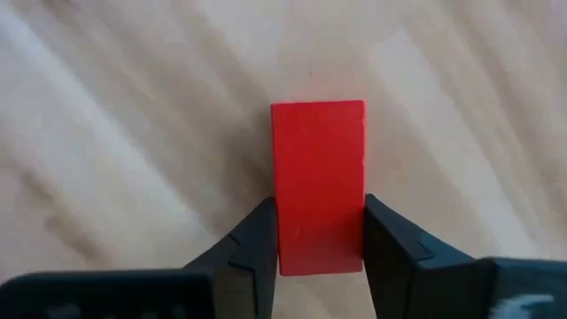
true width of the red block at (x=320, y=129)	0.03 metres
